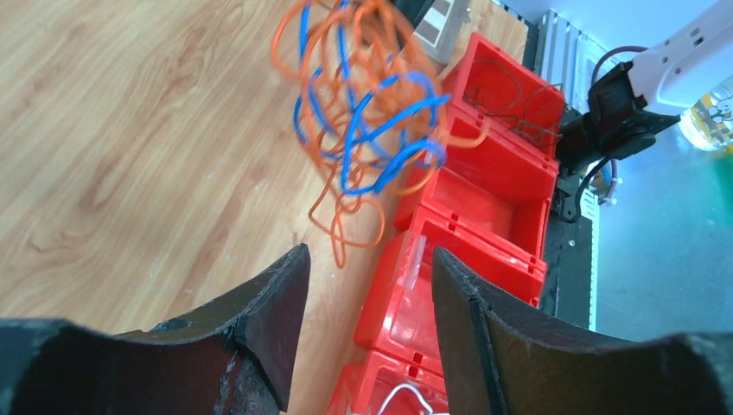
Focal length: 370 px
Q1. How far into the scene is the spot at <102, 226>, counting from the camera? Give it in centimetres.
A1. 28.2

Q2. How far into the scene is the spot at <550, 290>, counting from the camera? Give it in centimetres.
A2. 44.0

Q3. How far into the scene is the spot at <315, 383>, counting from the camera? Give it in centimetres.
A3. 30.8

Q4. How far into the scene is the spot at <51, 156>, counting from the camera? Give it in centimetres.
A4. 28.4

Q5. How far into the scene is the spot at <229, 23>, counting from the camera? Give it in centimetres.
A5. 38.6

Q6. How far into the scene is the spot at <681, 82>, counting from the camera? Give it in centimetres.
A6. 35.4

